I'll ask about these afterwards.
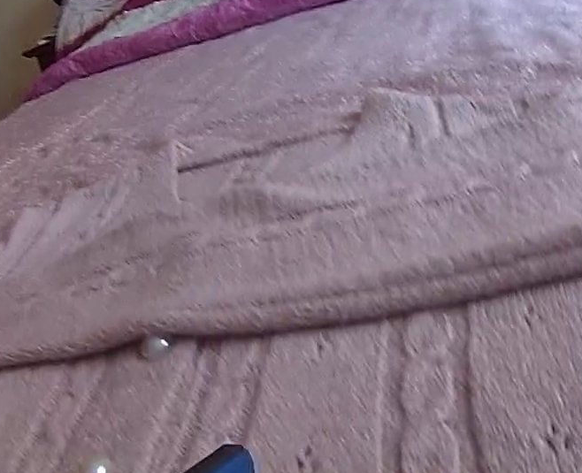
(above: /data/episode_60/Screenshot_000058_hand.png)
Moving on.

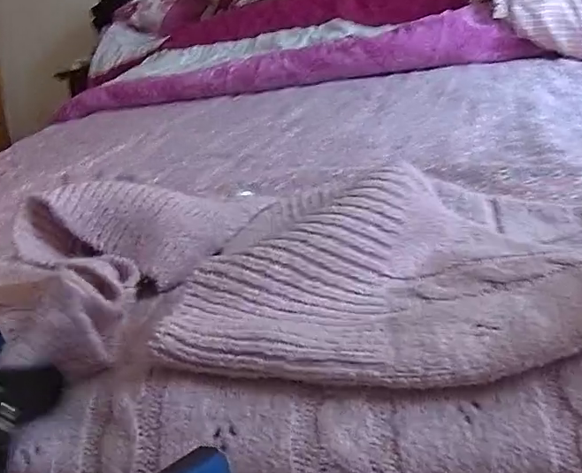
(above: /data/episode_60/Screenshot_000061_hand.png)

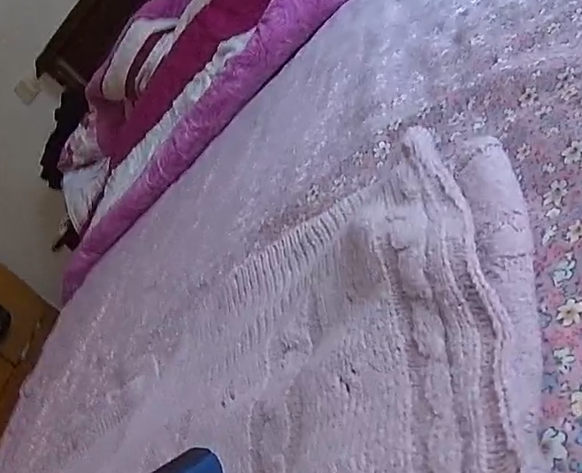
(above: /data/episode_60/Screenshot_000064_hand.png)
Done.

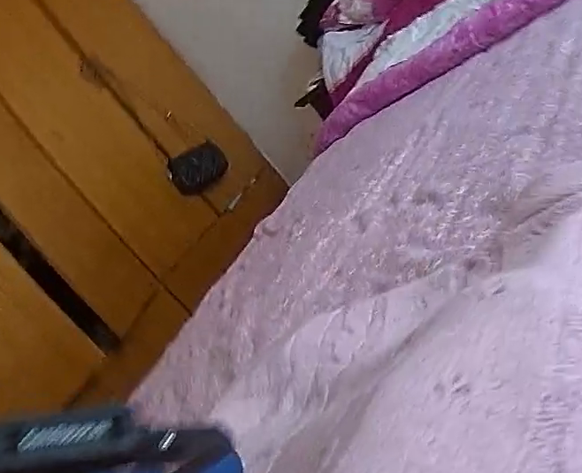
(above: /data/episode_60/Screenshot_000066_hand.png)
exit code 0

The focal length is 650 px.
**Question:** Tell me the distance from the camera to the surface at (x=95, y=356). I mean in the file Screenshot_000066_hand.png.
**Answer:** The depth is 198.5 cm.

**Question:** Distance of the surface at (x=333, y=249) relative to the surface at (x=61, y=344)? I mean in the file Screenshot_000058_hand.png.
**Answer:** Roughly 12.3 cm in a straight line.

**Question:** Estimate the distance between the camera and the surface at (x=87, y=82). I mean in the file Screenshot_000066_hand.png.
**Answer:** I'd say 248.3 cm.

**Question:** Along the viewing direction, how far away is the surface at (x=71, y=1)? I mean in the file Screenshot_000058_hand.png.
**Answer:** That's 203.2 cm.

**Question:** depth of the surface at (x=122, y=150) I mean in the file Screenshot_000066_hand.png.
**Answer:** 248.7 cm or so.

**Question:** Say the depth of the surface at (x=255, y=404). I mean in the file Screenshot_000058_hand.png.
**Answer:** I'd say 20.7 cm.

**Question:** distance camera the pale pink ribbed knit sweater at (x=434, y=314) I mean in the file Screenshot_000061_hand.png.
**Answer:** That's 21.2 cm.

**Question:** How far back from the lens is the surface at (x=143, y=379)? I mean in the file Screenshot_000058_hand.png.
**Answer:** That's 23.6 cm.

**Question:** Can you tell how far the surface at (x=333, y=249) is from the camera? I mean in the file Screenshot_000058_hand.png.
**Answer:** Looks like 26.1 cm.

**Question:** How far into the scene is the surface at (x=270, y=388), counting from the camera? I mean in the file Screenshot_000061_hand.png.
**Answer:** The depth is 20.6 cm.

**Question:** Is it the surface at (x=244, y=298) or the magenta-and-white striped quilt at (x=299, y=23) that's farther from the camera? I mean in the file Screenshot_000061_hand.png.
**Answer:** Probably the magenta-and-white striped quilt at (x=299, y=23).

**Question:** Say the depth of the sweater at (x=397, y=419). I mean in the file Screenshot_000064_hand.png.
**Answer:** The depth is 17.4 cm.

